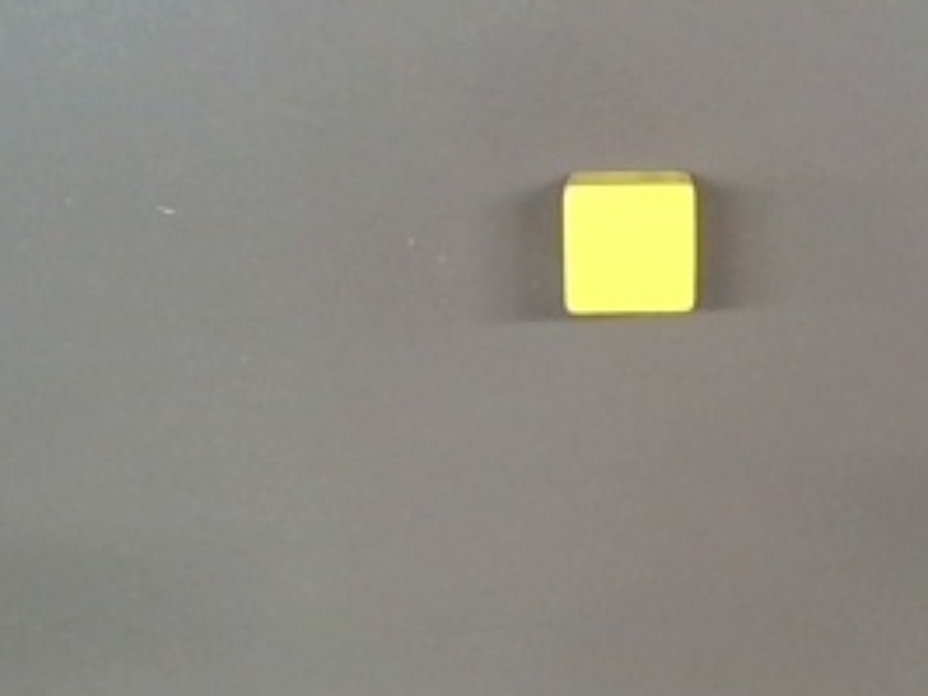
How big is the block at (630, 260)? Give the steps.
Actual span ≈ 5.3 cm
Edge pixels: (630, 173), (630, 313)
Span in the image = 313 − 173 = 140 px
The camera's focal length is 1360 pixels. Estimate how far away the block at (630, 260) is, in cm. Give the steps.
Distance = focal length × actual span / span in the image = 1360 × 5.3 / 140 = 51.5 cm
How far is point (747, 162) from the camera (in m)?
0.556
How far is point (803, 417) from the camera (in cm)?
58.0
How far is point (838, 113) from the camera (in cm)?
55.1
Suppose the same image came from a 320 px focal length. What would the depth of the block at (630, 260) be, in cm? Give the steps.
Distance = focal length × actual span / span in the image = 320 × 5.3 / 140 = 12.1 cm
